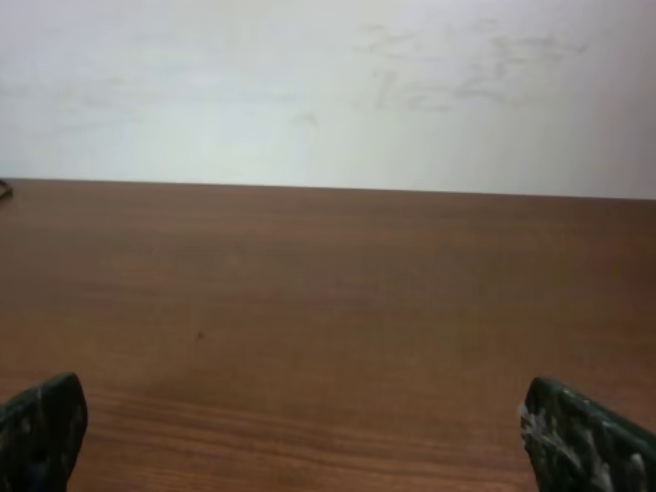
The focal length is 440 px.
What's farther from the viewpoint: the spot at (584, 297) or the spot at (596, 135)? Tell me briefly.
Answer: The spot at (596, 135), I'd say.
Distance, the spot at (431, 85) to the spot at (264, 204)? Answer in a sentence.
Answer: It's about 25.5 centimeters.
Has the spot at (431, 85) got more than 37 centimeters of space between it and the camera? Answer yes or no.
Answer: yes
distance camera the spot at (533, 201)
Answer in a sentence.
Answer: The spot at (533, 201) sits about 58.8 centimeters away.
